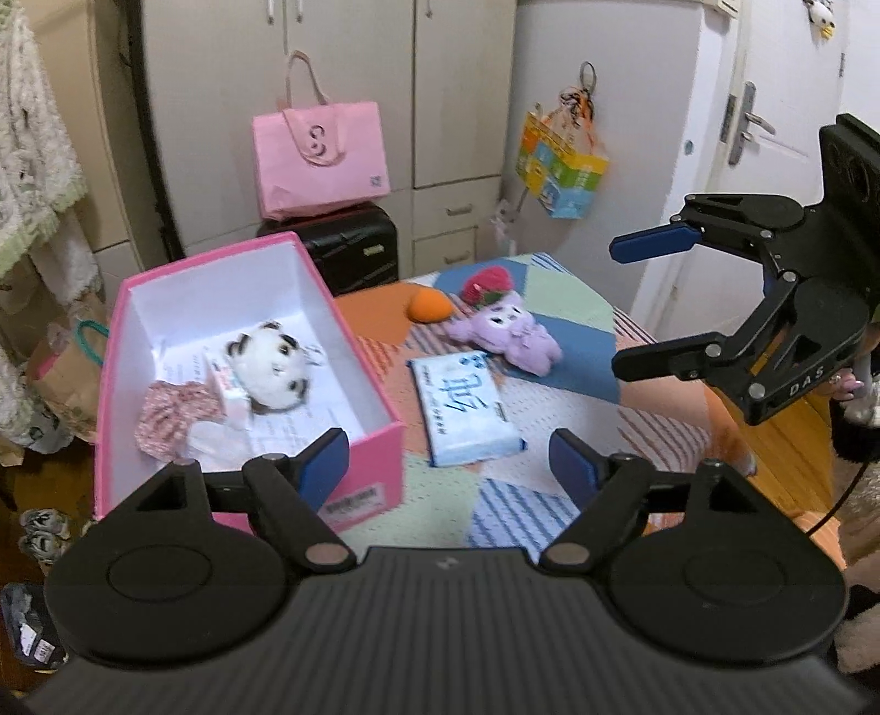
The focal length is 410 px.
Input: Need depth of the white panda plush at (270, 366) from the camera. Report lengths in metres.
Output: 0.332 metres
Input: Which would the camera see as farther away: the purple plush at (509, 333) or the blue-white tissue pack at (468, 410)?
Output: the purple plush
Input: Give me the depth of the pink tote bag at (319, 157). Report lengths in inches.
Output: 35.2 inches
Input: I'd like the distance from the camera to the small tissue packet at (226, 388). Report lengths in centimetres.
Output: 32.7 centimetres
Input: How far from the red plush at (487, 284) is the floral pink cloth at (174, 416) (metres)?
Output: 0.366 metres
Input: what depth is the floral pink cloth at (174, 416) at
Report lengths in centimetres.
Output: 28.6 centimetres
